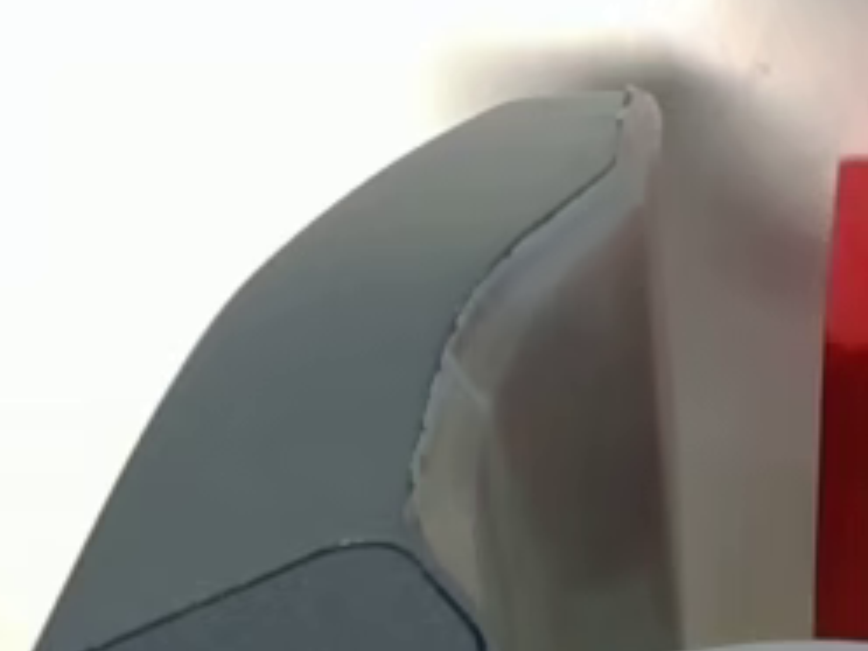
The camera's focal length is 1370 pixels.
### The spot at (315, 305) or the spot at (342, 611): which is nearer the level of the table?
The spot at (315, 305)

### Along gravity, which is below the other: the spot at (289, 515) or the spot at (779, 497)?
The spot at (779, 497)

